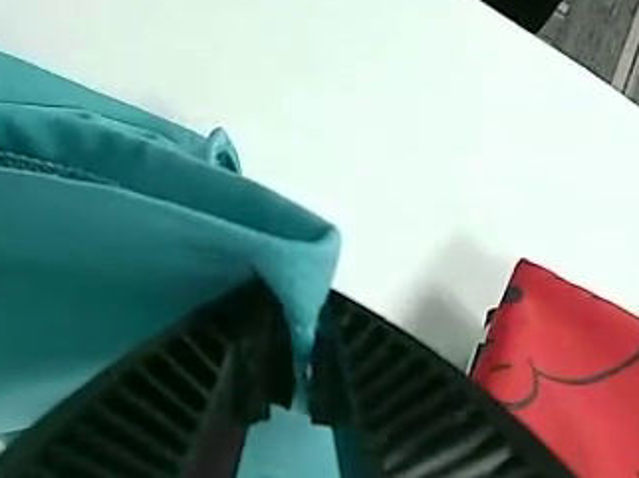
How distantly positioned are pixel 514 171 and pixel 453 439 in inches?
12.28

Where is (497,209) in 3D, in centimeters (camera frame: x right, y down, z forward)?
(7.8, -1.3, 38.9)

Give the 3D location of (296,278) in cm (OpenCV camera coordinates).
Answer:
(-0.3, 0.6, 13.8)

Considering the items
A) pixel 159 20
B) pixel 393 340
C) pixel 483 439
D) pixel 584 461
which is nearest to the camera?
pixel 483 439

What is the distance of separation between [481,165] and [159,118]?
14.3 centimetres

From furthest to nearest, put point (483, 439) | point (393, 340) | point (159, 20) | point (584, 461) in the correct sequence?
point (159, 20), point (584, 461), point (393, 340), point (483, 439)

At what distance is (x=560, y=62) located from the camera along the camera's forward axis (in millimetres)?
432

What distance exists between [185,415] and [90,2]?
0.297 m

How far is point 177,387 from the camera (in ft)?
0.365

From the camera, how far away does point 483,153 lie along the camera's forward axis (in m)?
0.398

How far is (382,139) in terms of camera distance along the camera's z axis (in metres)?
0.385

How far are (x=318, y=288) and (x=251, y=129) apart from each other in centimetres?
23.5

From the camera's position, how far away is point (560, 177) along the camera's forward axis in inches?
15.98

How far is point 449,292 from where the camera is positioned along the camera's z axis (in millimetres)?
368

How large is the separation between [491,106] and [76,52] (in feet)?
0.606

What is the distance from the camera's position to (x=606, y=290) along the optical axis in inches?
15.41

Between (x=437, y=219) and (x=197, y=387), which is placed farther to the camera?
(x=437, y=219)

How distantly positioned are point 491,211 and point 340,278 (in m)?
0.079

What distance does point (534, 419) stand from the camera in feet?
0.980

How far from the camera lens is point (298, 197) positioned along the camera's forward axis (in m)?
0.363

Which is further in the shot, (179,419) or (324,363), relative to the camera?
(324,363)

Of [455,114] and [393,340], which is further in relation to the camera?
[455,114]

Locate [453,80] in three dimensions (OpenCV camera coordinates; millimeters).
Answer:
(62, -73, 408)
